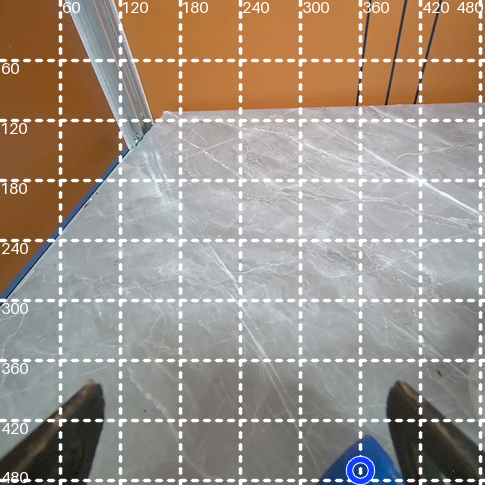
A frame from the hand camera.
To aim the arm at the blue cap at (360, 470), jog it 4 centimetres to the right and 4 centimetres down.
